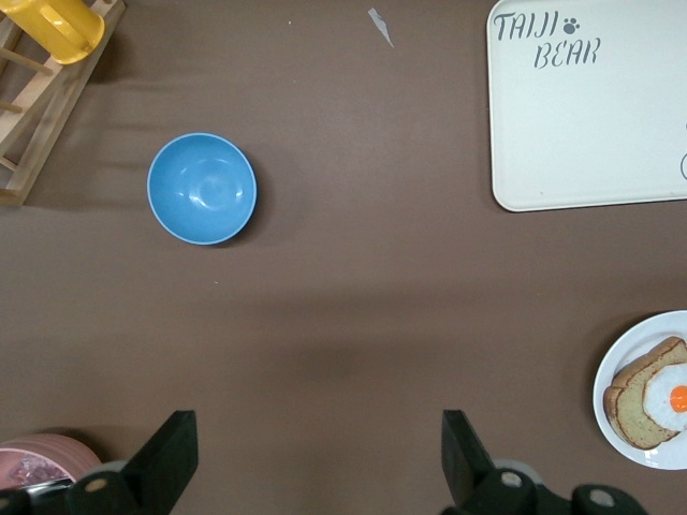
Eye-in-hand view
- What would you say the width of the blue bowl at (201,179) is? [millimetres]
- About 131 millimetres.
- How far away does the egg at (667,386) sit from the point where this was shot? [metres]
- About 0.538 metres.
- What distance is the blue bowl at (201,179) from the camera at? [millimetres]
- About 544 millimetres.
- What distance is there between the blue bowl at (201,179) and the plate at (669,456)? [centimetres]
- About 72.7 centimetres.
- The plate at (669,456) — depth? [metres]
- About 0.557 metres.
